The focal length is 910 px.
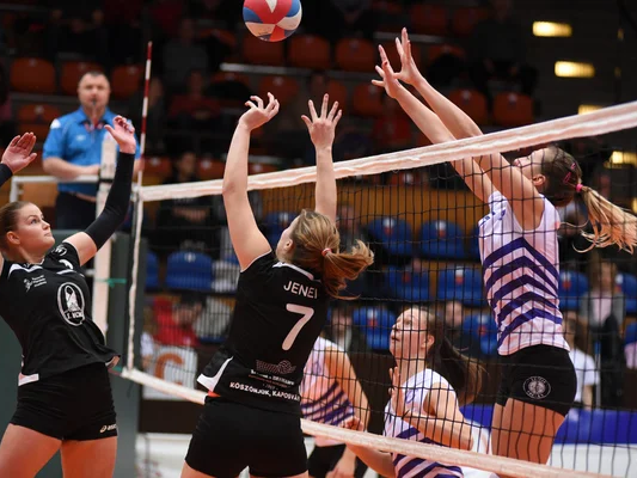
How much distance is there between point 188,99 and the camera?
1295cm

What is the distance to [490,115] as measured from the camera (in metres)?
14.5

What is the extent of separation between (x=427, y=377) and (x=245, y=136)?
1.60 meters

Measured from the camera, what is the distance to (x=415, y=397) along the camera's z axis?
4590mm

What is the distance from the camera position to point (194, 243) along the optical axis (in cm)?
1058

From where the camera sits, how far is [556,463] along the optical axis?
7.85 meters

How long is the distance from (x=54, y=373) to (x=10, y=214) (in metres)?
0.86

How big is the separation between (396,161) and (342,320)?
4.46m

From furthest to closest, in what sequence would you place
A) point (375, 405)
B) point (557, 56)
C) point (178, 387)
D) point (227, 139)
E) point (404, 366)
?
point (557, 56)
point (227, 139)
point (375, 405)
point (178, 387)
point (404, 366)

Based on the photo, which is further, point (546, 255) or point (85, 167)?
point (85, 167)

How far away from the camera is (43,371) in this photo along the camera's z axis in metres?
4.23

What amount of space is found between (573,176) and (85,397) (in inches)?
98.4

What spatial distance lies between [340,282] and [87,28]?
11.0m

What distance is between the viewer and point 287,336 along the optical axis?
372 cm

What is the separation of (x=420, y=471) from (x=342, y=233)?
17.5ft

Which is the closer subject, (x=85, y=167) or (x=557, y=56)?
(x=85, y=167)

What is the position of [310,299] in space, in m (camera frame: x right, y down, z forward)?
(-0.03, 0.25, 3.75)

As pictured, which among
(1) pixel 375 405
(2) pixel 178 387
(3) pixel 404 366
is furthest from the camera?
(1) pixel 375 405

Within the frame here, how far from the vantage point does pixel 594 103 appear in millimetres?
15125

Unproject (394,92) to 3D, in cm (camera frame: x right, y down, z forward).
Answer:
(37, -71, 444)

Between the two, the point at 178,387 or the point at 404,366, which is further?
the point at 178,387

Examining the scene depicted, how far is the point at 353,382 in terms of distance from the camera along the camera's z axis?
5.29 m

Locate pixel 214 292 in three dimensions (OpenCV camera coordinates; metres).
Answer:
(-1.05, 0.54, 9.19)
